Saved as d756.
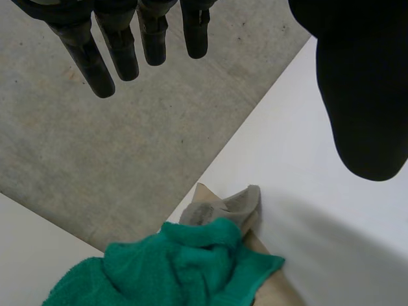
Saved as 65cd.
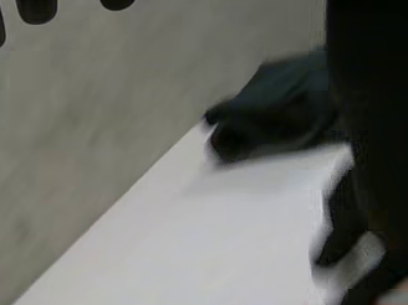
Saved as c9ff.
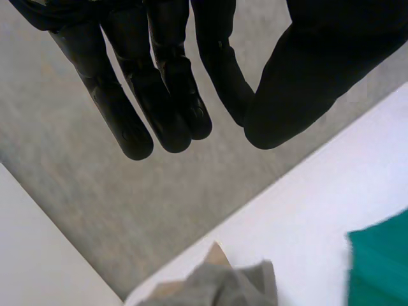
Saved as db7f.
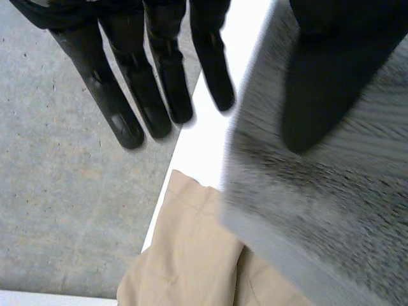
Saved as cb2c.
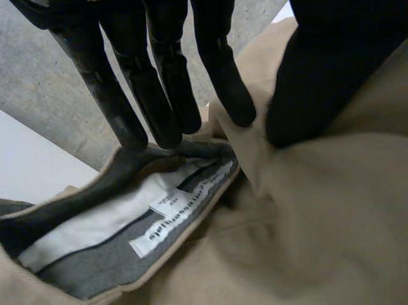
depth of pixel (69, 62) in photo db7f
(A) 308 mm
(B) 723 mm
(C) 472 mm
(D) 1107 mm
(C)
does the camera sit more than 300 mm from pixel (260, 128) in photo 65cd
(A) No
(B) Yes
(B)
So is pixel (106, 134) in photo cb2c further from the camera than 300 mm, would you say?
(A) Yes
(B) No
(A)
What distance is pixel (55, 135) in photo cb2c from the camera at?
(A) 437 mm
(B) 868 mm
(A)
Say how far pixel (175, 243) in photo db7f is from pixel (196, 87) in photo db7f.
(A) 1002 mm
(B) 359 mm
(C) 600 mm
(B)
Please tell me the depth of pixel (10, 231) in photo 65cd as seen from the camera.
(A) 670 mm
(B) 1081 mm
(A)
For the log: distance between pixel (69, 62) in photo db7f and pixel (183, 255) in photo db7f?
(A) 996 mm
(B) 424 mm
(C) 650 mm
(B)
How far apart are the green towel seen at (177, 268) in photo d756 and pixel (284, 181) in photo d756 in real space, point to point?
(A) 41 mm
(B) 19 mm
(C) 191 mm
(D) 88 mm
(C)
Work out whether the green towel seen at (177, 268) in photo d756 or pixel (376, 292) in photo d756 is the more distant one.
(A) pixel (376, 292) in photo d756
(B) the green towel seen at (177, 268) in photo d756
(B)
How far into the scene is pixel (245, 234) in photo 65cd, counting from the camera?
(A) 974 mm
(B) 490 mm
(B)
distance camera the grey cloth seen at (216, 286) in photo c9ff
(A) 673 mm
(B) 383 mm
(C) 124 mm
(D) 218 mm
(B)
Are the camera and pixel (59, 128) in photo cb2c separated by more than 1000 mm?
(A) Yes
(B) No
(B)
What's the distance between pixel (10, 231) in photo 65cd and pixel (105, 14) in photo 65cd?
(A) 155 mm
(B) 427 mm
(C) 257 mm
(B)
